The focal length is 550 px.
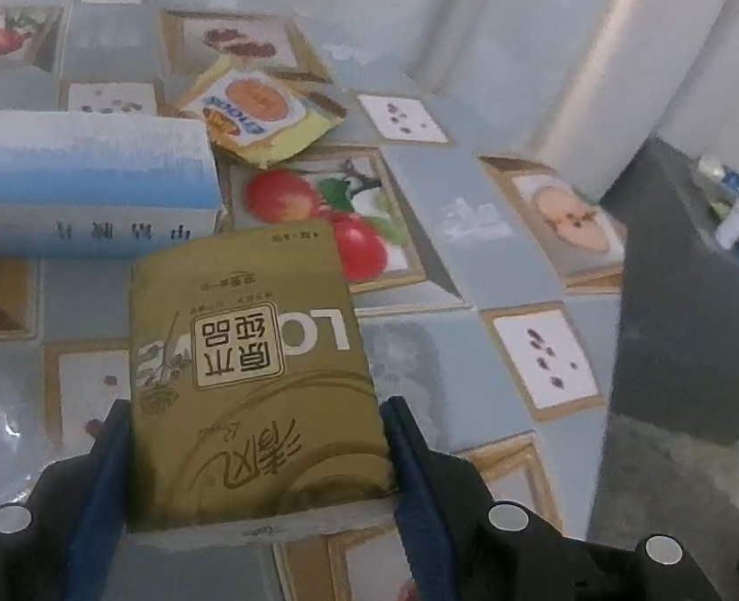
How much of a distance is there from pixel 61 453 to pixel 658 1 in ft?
3.26

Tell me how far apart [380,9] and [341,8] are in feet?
0.27

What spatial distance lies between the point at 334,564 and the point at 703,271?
0.76 meters

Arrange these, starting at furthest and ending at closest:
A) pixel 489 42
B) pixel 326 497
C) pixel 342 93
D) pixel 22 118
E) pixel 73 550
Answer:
pixel 489 42
pixel 342 93
pixel 22 118
pixel 326 497
pixel 73 550

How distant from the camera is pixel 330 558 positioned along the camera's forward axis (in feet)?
0.59

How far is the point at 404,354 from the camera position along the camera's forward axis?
0.25 metres

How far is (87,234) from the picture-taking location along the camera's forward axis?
8.21 inches

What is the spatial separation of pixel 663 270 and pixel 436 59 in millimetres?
609

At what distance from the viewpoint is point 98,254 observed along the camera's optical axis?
0.715ft

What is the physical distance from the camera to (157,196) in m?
0.21

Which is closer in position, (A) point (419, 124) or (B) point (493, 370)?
(B) point (493, 370)

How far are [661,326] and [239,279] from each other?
2.792 ft

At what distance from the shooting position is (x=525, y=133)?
0.98 meters

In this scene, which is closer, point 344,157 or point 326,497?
point 326,497

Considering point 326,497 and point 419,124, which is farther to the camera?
point 419,124

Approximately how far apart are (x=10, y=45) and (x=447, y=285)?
1.145 ft

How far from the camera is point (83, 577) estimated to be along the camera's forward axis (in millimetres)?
70

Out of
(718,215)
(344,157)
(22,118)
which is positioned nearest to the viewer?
(22,118)

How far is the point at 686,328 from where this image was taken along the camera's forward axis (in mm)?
795

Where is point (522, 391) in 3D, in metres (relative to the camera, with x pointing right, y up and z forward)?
(0.078, -0.045, 0.266)

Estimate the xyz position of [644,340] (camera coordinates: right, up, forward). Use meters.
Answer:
(0.463, -0.068, 0.831)

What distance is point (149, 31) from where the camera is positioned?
375 mm

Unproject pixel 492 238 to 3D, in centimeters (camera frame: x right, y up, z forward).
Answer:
(7.8, 3.8, 33.8)
